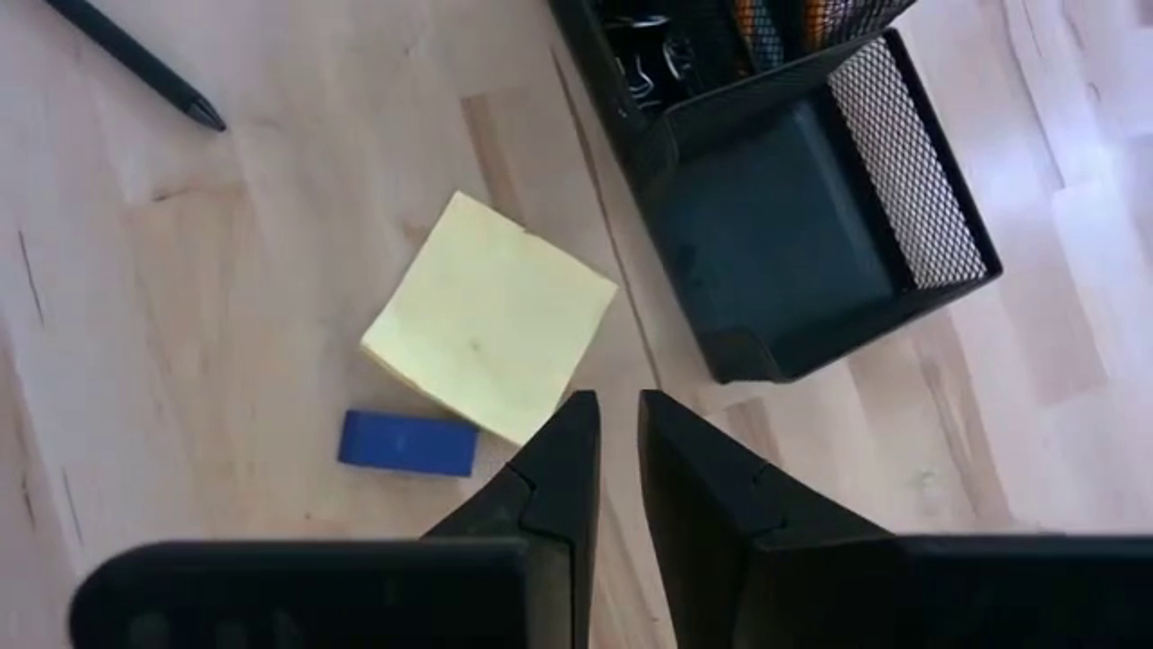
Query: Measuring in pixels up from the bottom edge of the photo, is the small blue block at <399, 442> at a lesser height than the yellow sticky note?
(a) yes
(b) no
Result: (a) yes
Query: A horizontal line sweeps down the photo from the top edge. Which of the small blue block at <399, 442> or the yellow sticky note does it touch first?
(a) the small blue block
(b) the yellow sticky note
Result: (b) the yellow sticky note
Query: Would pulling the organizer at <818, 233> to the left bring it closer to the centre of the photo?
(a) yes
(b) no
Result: (a) yes
